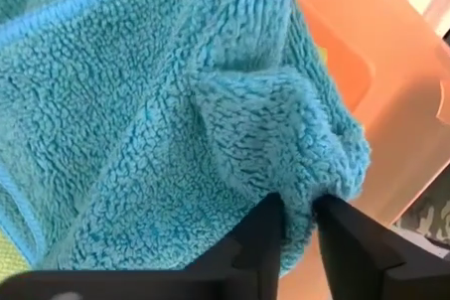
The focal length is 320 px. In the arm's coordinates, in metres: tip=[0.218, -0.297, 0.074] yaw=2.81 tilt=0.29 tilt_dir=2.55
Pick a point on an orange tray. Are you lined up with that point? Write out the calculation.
Orange tray: pixel (397, 117)
Spot straight below the gripper: (296, 206)
Offset right in the picture ~ 0.087 m
Offset up in the picture ~ 0.003 m
Picture right, in the arm's axes = (cos(yaw), sin(yaw)) = (cos(2.81), sin(2.81)) = (-0.946, 0.326)
Picture up, in the arm's axes = (-sin(yaw), cos(yaw)) = (-0.326, -0.946)
Move = offset right * picture right + offset up * picture up = 0.087 * (-0.946, 0.326) + 0.003 * (-0.326, -0.946) = (-0.083, 0.026) m
Goal = tip + move = (0.218, -0.297) + (-0.083, 0.026) = (0.135, -0.271) m
Length of the move = sqrt((-0.083)**2 + 0.026**2) = 0.087 m
Lined up (within 0.02 m)? 0.087 >= 0.02, so no
